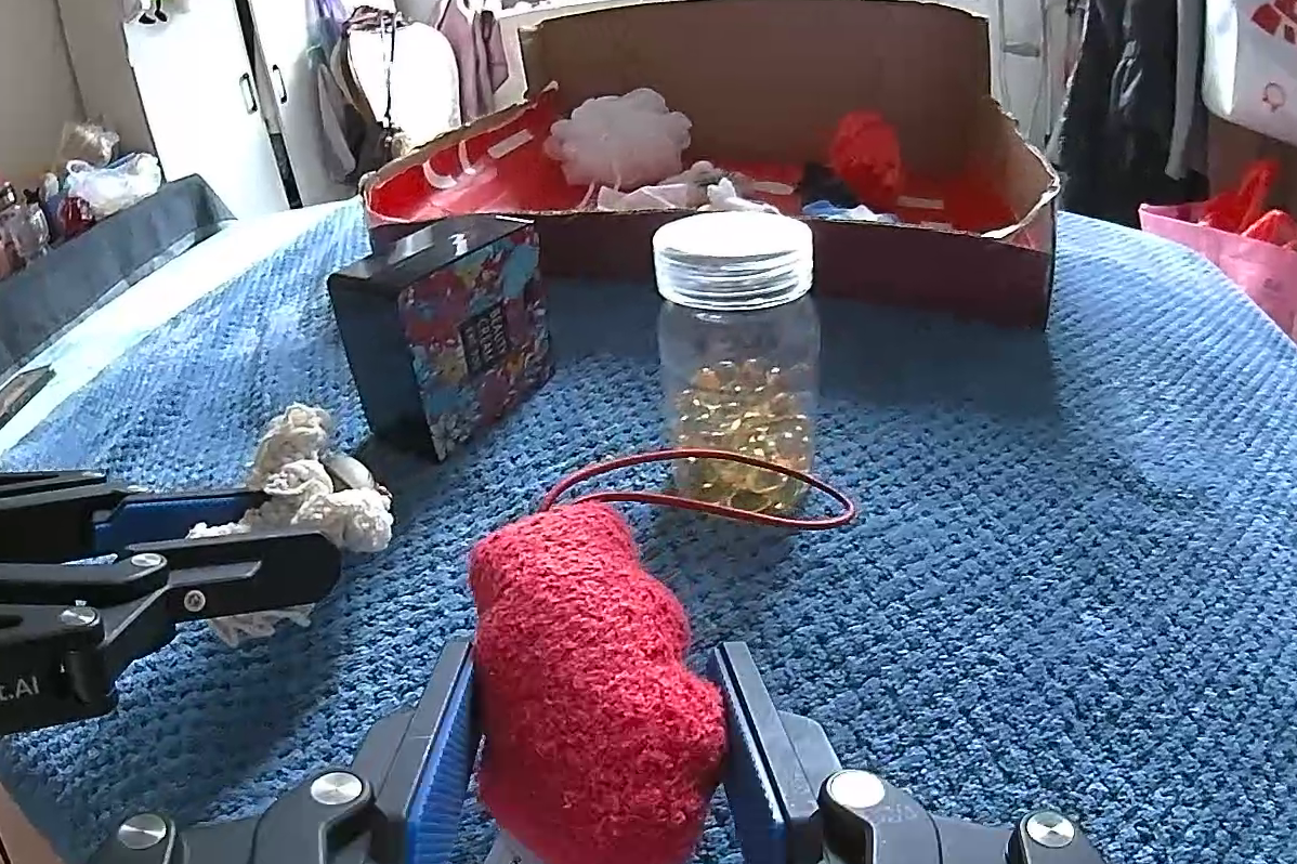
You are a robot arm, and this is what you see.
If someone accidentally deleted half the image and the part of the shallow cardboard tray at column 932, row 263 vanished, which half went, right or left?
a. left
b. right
b
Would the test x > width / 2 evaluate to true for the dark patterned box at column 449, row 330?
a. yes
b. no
b
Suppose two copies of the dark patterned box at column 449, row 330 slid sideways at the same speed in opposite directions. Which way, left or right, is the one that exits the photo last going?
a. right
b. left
a
